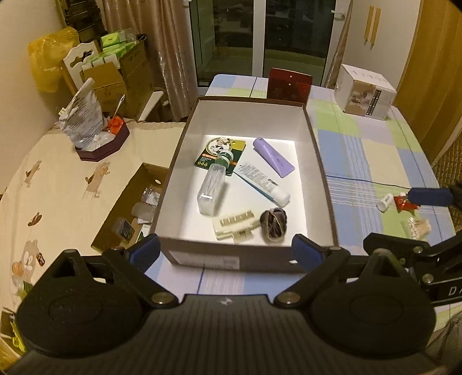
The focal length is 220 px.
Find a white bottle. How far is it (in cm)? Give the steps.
Position in the image: (212, 184)
Opposite edges: (204, 178), (222, 184)
Apparent span = √((222 - 204)² + (184 - 178)²) = 19 px
True span ≈ 3.6 cm
Distance from the camera = focal length · true span / apparent span = 220 · 3.6 / 19 = 41.7 cm
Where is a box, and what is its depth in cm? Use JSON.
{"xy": [363, 93], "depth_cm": 53.5}
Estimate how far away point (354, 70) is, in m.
0.556
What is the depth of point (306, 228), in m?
0.372
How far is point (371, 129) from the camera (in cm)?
56.6
